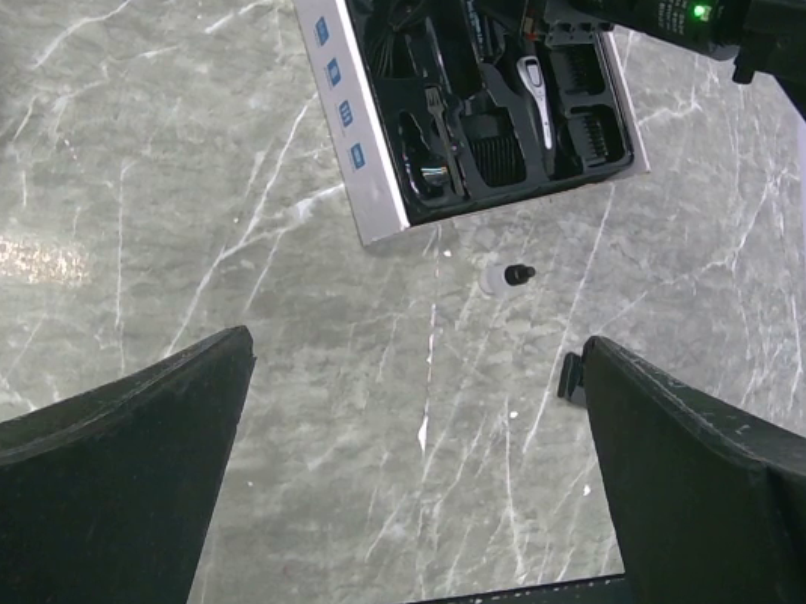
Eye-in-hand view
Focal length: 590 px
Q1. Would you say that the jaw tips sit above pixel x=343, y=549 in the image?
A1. Yes.

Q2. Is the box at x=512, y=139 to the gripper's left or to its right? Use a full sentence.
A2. The lateral correction needed for the box at x=512, y=139 is to the right.

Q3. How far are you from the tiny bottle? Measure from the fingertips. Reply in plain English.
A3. Straight-line range from the fingertips to the tiny bottle: 349 mm.

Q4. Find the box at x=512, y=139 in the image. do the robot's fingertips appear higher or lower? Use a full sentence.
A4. In the image, the robot's fingertips appear lower than the box at x=512, y=139.

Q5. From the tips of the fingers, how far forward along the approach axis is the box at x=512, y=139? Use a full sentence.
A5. Along where the gripper points, the separation between its tips and the box at x=512, y=139 is 294 mm.

